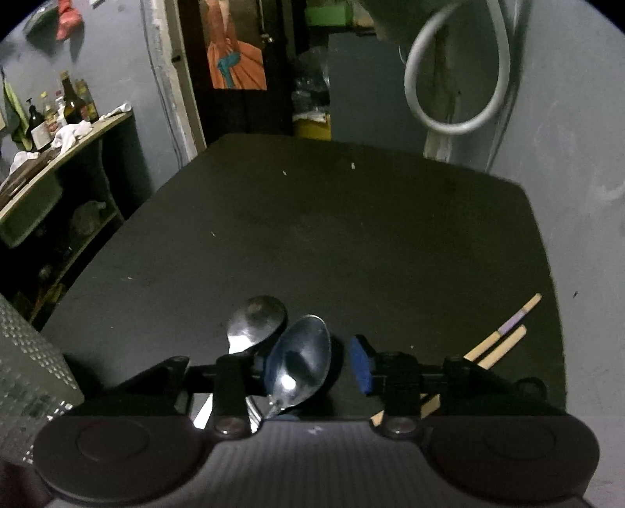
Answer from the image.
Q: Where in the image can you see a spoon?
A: (301, 360)
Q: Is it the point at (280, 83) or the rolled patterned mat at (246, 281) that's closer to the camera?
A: Rolled patterned mat not found
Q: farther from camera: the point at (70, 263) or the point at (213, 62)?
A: point at (213, 62)
